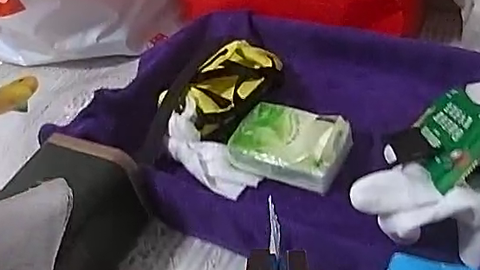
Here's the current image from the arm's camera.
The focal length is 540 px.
Taking the green tissue pack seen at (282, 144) as reference, the purple towel seen at (378, 81) appears on the right side in the photo.
Sliding the green tissue pack over to the purple towel seen at (378, 81) would move it in the image in this vertical direction: up.
